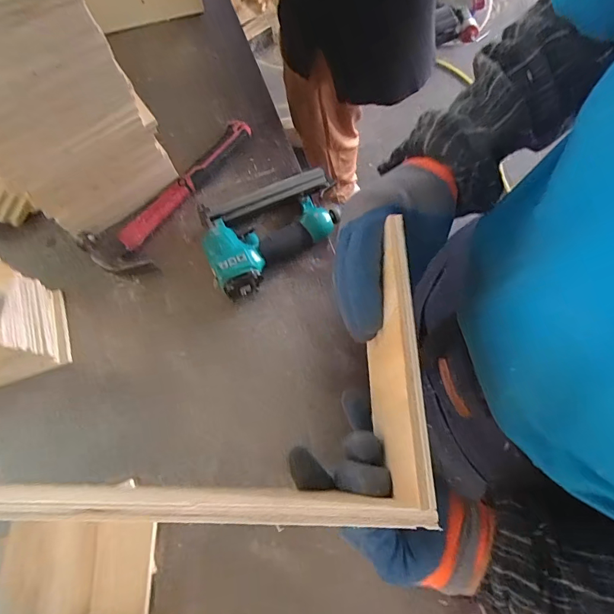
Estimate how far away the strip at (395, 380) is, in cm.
29.1
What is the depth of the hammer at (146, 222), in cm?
65.8
